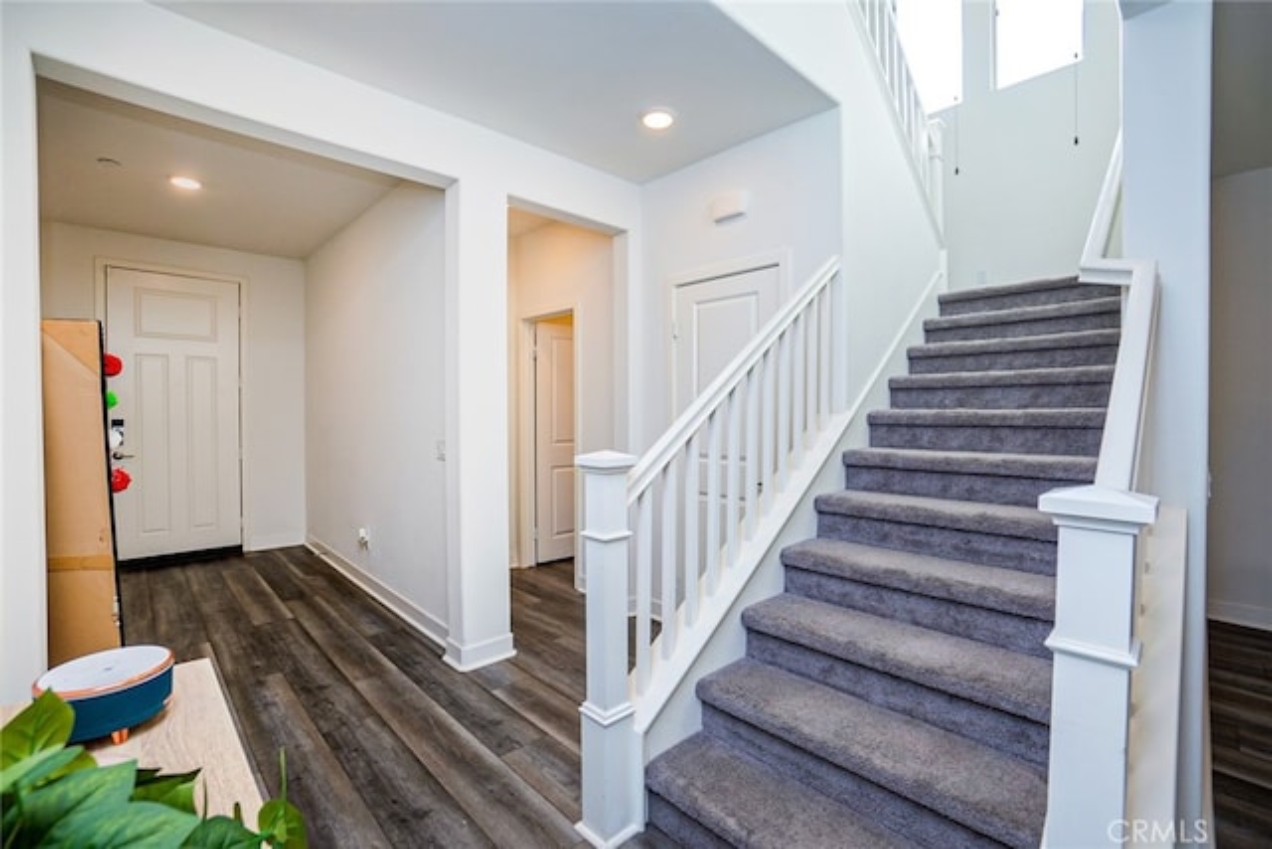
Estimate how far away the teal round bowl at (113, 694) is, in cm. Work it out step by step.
Edges: (35, 695), (174, 657)
Real size ≈ 23.1 cm
Size in pixels = sqrt((174 - 35)^2 + (695 - 657)^2) = 144 px
Focal length ≈ 600 px
Depth = focal length * real size / size in pixels = 600 * 23.1 / 144 = 96.2 cm
